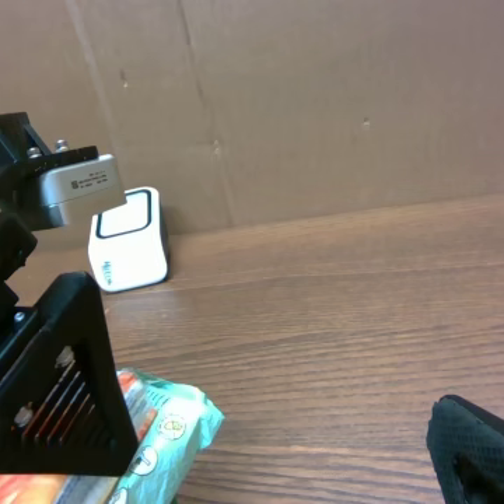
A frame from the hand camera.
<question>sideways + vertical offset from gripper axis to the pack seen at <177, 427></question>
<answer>Shift 16 mm left and 80 mm down.</answer>
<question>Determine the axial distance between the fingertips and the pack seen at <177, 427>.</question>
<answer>Still 74 mm.</answer>
